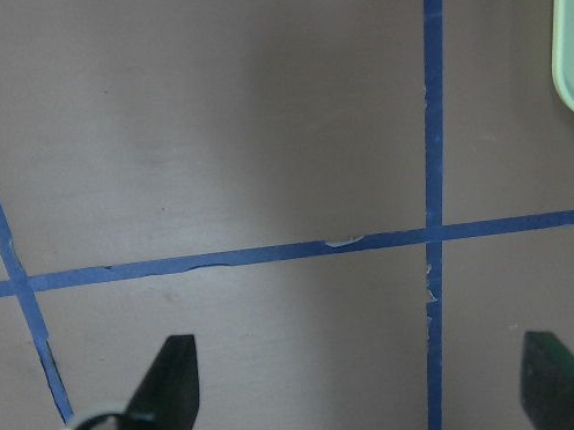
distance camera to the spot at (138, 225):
30 cm.
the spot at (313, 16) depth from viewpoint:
27 cm.
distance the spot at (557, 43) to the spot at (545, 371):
20 cm.
